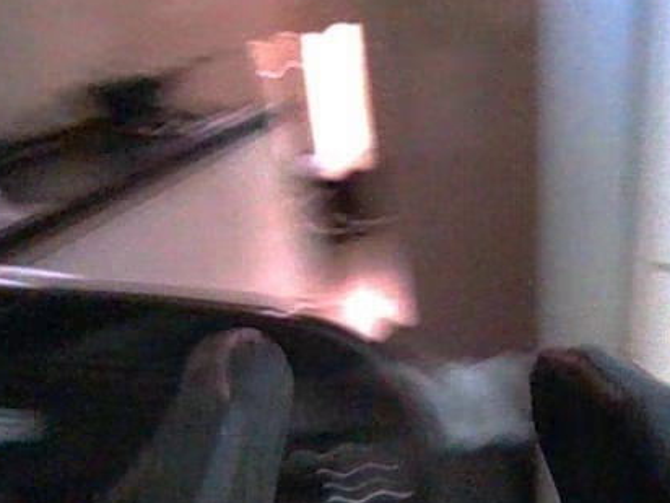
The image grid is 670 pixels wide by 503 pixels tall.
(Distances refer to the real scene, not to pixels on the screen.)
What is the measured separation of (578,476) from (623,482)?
0.54 inches

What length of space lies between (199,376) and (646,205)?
0.973ft

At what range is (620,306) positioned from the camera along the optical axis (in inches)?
13.62

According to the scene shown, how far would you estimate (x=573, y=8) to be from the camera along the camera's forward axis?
30.9cm

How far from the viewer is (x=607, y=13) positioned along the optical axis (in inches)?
11.60

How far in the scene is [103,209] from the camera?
972mm

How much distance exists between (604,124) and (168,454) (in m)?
0.294

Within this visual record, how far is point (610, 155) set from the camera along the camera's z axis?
1.038 feet

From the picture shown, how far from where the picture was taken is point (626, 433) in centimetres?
7.1

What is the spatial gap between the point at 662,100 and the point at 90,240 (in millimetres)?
818

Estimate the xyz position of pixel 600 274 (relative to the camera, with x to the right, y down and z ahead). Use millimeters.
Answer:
(138, 12, 340)

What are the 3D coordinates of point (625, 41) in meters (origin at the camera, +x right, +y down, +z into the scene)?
(0.128, -0.092, 0.297)

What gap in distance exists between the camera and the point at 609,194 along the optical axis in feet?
1.062

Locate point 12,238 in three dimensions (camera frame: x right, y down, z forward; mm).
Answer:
(-421, -16, 875)

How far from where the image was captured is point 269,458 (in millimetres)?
87

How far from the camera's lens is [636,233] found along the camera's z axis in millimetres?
329
